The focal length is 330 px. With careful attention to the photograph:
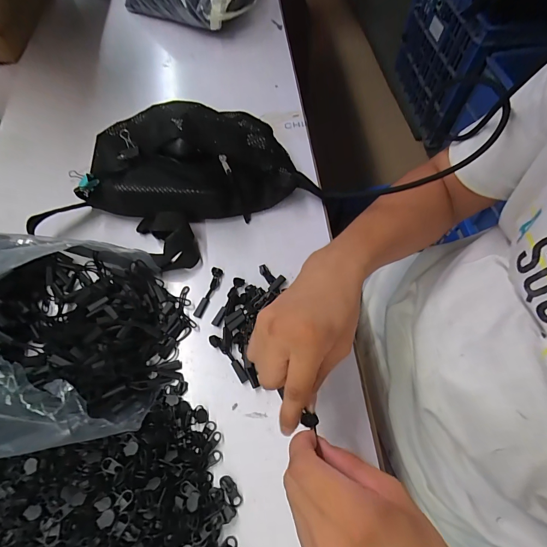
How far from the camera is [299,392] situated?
0.751 ft

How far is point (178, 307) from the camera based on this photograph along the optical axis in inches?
14.87

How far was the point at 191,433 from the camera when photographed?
31.4 centimetres

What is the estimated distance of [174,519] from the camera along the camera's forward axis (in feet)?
0.901

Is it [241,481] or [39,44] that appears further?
[39,44]

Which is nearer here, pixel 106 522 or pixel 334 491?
pixel 334 491

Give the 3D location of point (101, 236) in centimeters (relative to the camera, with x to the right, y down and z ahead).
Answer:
(-23.0, -5.0, 43.0)

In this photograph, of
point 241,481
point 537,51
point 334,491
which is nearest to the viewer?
point 334,491

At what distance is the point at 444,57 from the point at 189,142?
1435 millimetres

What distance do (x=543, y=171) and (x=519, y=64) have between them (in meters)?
1.193

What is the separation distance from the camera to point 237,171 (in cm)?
39.0

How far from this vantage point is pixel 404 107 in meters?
1.691

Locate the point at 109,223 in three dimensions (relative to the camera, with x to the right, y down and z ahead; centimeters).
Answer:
(-22.2, -6.8, 43.4)

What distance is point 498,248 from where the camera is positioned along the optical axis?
344 millimetres

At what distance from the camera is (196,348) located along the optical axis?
35.8 centimetres

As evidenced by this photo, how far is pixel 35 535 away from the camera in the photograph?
0.255 metres

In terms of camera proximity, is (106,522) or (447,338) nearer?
(106,522)

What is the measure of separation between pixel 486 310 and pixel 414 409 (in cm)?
13.3

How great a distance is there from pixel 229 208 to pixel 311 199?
10.8cm

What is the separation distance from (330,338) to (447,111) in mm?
1482

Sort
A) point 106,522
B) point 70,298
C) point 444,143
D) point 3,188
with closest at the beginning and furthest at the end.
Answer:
1. point 106,522
2. point 70,298
3. point 3,188
4. point 444,143

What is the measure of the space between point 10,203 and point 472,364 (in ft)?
2.469

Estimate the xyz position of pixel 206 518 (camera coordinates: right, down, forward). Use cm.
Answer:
(-5.8, 20.8, 27.8)
